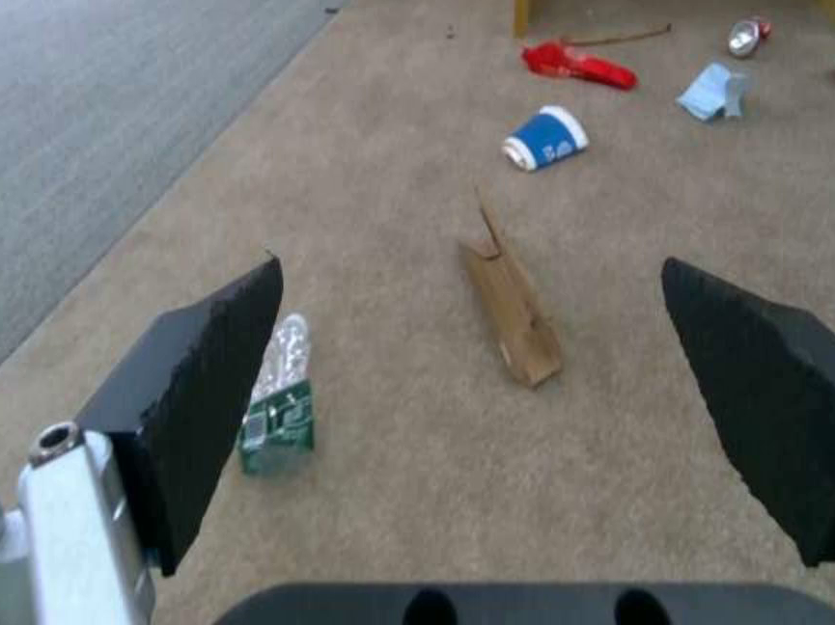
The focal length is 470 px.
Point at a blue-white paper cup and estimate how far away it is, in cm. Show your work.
Pixel: (552, 134)
Endpoints: (518, 166), (575, 118)
Size in the image = sqrt((575 - 518)^2 + (166 - 118)^2) = 75 px
Physical size ≈ 12.3 cm
Depth = focal length * physical size / size in the image = 470 * 12.3 / 75 = 77.1 cm
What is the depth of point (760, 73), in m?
0.87
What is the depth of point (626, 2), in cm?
117.8
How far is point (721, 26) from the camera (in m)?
1.02
